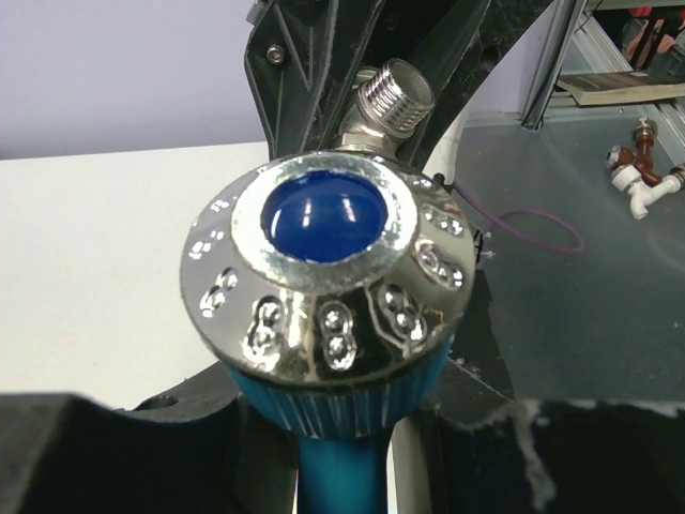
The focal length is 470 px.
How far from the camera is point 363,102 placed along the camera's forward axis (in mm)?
144

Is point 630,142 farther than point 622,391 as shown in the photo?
Yes

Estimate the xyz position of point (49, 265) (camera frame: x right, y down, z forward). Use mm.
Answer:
(-419, 12, 682)

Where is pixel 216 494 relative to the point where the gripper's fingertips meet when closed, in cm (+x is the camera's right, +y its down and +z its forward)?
(-1.9, 1.2, -9.0)

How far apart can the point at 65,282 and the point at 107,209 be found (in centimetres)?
13.6

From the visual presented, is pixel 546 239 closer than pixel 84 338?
No

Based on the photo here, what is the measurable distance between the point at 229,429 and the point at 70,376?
0.621m

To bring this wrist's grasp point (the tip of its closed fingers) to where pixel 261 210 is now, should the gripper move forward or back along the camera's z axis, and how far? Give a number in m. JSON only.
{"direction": "back", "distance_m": 0.089}

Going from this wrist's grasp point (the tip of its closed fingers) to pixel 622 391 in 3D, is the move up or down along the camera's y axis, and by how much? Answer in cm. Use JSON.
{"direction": "down", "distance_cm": 14.2}

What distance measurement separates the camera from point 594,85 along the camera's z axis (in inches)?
33.69

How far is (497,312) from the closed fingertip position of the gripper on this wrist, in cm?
49.8

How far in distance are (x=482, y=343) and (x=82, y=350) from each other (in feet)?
1.659

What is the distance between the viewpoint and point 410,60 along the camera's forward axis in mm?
169

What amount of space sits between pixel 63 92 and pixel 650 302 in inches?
37.01

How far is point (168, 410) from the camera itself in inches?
2.70

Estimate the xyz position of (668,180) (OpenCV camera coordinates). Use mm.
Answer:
(496, -117, 678)

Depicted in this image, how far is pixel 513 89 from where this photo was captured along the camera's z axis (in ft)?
2.588

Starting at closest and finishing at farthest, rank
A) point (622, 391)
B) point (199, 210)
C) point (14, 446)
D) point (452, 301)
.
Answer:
point (14, 446) → point (452, 301) → point (622, 391) → point (199, 210)

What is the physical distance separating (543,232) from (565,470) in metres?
0.706

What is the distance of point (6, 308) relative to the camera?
642 mm

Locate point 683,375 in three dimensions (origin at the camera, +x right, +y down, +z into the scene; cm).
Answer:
(41.6, 14.4, 54.0)

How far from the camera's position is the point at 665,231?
665 millimetres

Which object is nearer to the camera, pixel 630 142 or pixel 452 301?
pixel 452 301

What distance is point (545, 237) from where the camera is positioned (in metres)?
0.670

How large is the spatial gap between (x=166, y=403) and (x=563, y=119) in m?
0.898

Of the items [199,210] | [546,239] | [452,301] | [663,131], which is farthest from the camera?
[663,131]

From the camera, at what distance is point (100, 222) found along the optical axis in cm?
72.4
